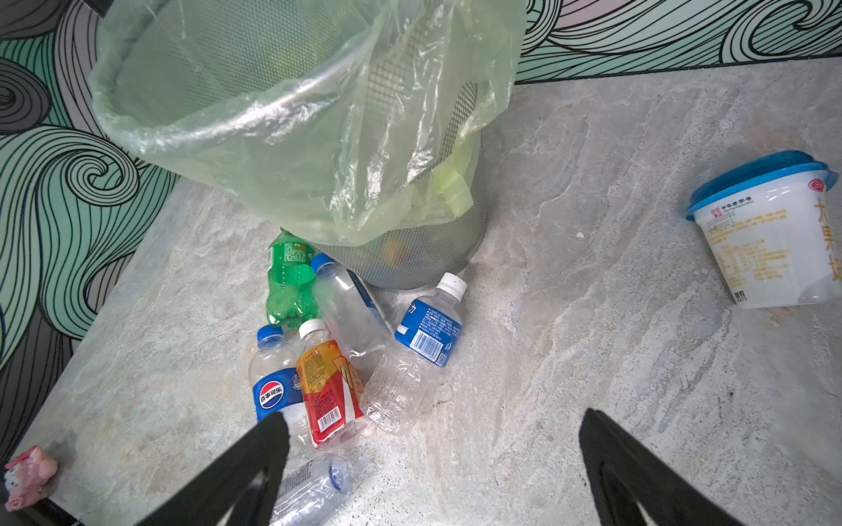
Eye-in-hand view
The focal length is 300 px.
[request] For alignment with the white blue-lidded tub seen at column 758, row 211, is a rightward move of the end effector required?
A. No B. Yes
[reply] B. Yes
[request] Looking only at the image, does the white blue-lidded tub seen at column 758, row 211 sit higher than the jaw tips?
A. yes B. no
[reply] A. yes
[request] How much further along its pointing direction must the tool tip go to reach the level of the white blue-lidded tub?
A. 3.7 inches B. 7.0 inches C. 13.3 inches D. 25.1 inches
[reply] B. 7.0 inches
